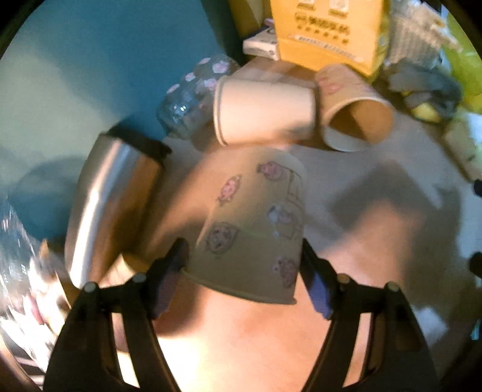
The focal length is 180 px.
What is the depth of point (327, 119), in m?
0.13
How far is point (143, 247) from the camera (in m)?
0.18
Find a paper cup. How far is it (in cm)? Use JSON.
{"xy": [246, 253], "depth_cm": 7.6}
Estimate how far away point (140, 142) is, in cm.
14.6
